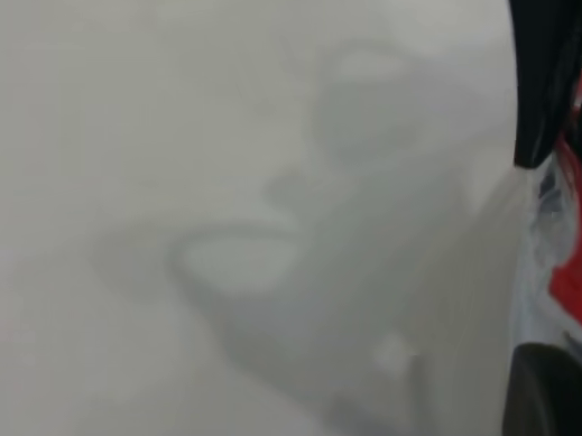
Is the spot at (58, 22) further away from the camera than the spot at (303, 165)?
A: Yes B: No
A
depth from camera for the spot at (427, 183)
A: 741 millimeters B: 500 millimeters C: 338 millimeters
C
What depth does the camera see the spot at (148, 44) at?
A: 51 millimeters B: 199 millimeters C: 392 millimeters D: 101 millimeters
C
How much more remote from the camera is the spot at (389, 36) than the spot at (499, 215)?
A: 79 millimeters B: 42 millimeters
A
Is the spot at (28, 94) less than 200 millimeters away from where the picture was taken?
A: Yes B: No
B
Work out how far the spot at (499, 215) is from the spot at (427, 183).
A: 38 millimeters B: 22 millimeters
A
